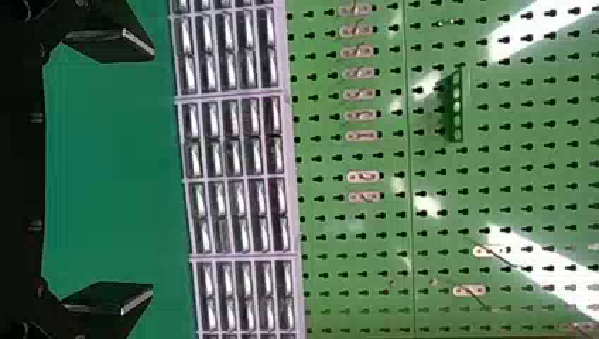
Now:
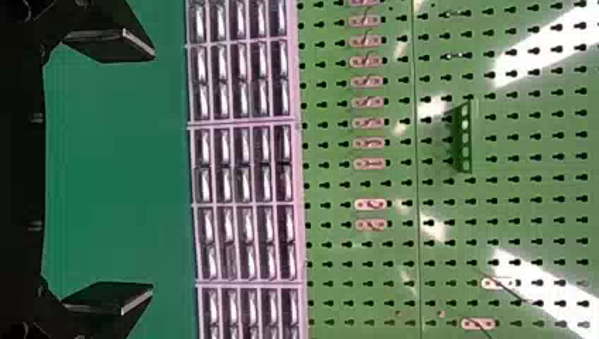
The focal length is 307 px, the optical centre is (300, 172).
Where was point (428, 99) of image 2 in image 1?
[420, 68]
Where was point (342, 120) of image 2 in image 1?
[333, 92]
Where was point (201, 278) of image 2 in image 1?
[195, 253]
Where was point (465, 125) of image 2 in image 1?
[456, 93]
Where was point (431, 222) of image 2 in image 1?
[423, 193]
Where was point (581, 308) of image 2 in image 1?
[568, 272]
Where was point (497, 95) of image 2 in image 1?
[490, 62]
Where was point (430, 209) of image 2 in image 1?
[422, 180]
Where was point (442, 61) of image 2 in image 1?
[434, 28]
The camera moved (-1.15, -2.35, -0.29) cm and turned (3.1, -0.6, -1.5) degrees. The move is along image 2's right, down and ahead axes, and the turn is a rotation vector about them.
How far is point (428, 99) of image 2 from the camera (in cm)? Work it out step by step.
Same point in image 1: (420, 68)
Lens distortion: small
Corrected for the turn = (420, 68) rotated by (-3.1, 0.6, 1.5) degrees = (424, 89)
Disparity in y = 89 - 99 = -10 px
Pixels from centre = 89 - 172 = -83 px
Depth = (focal length · move down - pixels from centre · move ahead) / disparity = (307 · (-2.35) - (-83) · (-0.29)) / (-10) = (-721.45 - 24.07) / (-10) = -745.52 / (-10) = 74.6 cm
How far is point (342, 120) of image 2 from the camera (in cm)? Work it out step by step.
Same point in image 1: (333, 92)
Lens distortion: small
Corrected for the turn = (333, 92) rotated by (-3.1, 0.6, 1.5) degrees = (338, 110)
Disparity in y = 110 - 120 = -10 px
Pixels from centre = 110 - 172 = -62 px
Depth = (focal length · move down - pixels from centre · move ahead) / disparity = (307 · (-2.35) - (-62) · (-0.29)) / (-10) = (-721.45 - 17.98) / (-10) = -739.43 / (-10) = 73.9 cm
